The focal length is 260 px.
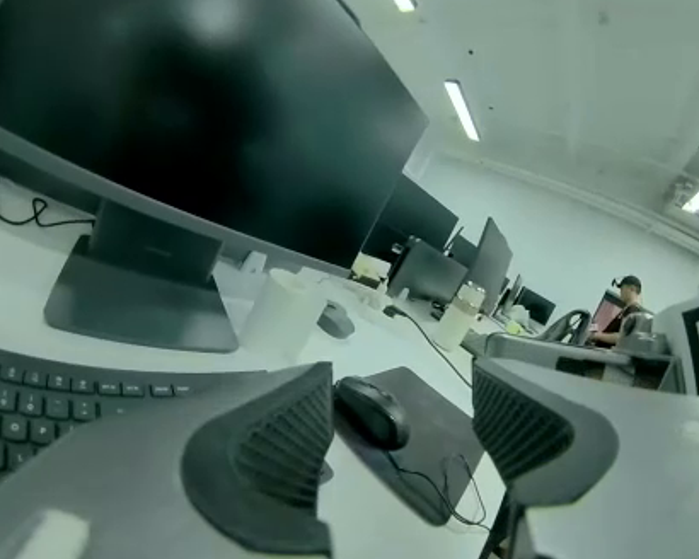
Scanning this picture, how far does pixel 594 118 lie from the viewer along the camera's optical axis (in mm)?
1829

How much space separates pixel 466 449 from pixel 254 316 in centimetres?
33.8

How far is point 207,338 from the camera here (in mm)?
293

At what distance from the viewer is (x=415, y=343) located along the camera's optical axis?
65.1 centimetres

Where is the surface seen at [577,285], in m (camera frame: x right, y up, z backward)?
(3.311, -0.216, -2.920)

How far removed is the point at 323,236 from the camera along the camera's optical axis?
36.7 cm

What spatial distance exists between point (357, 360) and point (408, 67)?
4.221 metres

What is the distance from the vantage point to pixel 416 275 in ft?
3.251

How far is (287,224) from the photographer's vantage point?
324 mm

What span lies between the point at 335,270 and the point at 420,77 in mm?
4155

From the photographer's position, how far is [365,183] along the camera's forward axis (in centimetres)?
36.7

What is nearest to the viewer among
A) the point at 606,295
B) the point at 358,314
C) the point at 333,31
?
the point at 333,31

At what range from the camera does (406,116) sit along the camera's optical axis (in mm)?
348

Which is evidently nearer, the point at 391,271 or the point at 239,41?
the point at 239,41

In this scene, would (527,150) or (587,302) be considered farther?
(527,150)

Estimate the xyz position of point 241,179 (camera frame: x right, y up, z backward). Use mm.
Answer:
(-121, 104, -264)

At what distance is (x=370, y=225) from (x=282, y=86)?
0.807 ft
